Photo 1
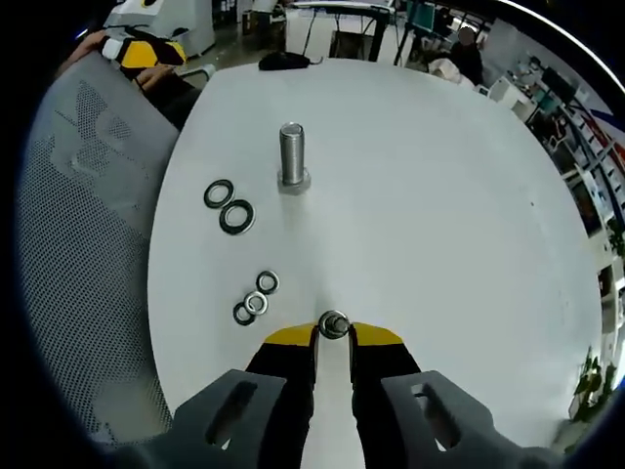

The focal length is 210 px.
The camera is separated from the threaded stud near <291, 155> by 157 mm.
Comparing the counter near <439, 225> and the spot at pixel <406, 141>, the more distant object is the spot at pixel <406, 141>.
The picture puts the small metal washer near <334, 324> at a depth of 124 mm.
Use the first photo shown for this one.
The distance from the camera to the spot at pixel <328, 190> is 203 mm.
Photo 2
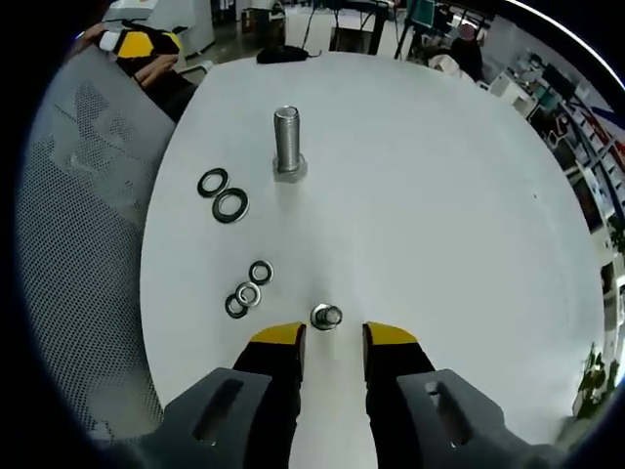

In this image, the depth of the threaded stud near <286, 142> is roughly 150 mm.
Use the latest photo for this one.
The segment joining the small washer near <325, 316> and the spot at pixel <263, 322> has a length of 46 mm.
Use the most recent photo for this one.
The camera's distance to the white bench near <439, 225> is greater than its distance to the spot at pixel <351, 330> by 44 mm.
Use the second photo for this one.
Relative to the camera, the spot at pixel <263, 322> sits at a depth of 138 mm.
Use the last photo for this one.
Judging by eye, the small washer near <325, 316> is 139 mm from the camera.
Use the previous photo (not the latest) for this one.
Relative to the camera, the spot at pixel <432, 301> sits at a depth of 164 mm.
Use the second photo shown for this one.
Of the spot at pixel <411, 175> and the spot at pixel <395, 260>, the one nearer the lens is the spot at pixel <395, 260>.
